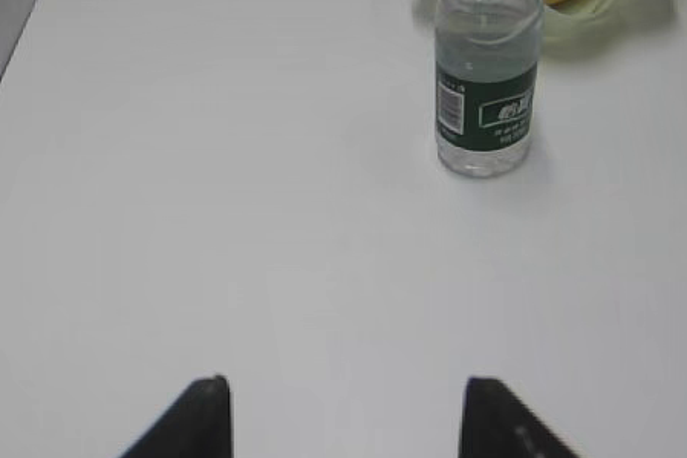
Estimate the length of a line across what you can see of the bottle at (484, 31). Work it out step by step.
True span ≈ 5.6 cm
Endpoints: (435, 27), (538, 36)
Apparent span = √((538 − 435)² + (36 − 27)²) = 103 px
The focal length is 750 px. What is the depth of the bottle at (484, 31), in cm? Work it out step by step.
Depth = focal length × true span ÷ apparent span = 750 × 5.6 ÷ 103 = 40.8 cm
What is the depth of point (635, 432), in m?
0.354
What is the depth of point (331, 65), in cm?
56.9
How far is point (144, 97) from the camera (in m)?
0.570
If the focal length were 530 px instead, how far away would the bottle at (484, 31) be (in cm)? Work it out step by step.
Depth = focal length × true span ÷ apparent span = 530 × 5.6 ÷ 103 = 28.8 cm
